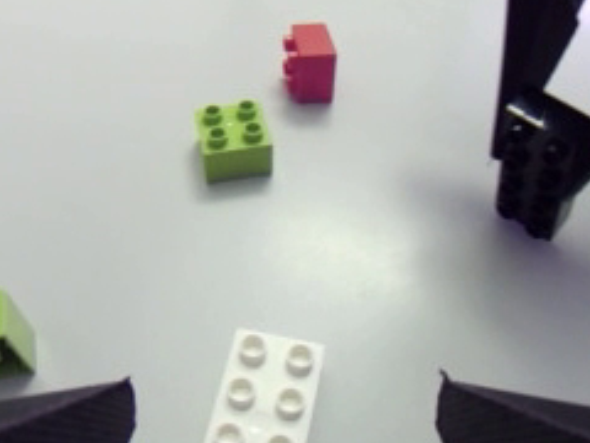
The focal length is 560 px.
Turn the image upside down: which of the green four-stud brick at pixel [237, 139] or the red brick at pixel [308, 62] would now appear higher?
Answer:
the green four-stud brick
If a grayscale depth render shows close things white and distant things black, which would be whiter, the white eight-stud brick at pixel [256, 427] or the red brick at pixel [308, 62]?
Answer:
the white eight-stud brick
